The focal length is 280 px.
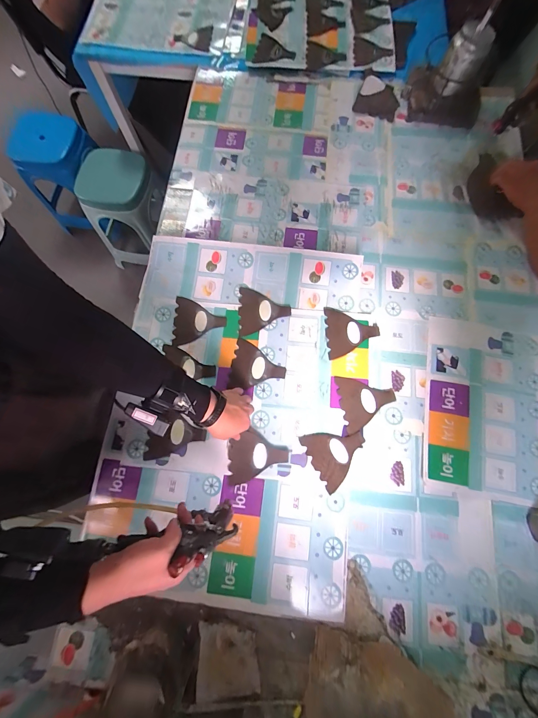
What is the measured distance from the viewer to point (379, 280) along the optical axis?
69.2cm

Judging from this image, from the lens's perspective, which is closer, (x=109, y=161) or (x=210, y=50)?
(x=210, y=50)

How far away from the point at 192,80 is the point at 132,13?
374 millimetres

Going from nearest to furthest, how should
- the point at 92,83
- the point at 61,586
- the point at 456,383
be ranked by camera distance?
the point at 61,586
the point at 456,383
the point at 92,83

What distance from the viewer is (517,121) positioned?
0.725 metres

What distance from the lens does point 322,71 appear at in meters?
0.935

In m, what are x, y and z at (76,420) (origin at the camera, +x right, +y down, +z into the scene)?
(-0.304, 0.098, 0.445)

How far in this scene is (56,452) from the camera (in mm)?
431

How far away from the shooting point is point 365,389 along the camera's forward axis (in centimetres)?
61.4

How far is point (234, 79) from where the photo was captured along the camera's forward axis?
0.962 metres

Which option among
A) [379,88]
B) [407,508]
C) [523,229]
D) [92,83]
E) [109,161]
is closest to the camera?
[407,508]

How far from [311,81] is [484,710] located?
1581mm

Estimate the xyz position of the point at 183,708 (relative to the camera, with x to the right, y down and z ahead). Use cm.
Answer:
(-13.9, 56.6, 45.6)

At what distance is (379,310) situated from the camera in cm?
66.9

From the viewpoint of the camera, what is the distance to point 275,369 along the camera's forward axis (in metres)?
0.636

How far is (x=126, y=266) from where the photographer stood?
1564 millimetres

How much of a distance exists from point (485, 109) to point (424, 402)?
0.925 meters

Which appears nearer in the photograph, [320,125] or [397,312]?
[397,312]

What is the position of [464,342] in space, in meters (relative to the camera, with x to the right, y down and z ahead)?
(0.447, -0.037, 0.644)

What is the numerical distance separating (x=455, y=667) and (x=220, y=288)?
2.818ft

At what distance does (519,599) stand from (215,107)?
144.3 centimetres

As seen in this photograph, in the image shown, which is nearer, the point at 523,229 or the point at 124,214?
the point at 523,229

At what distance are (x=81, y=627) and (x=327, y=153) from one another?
48.63 inches
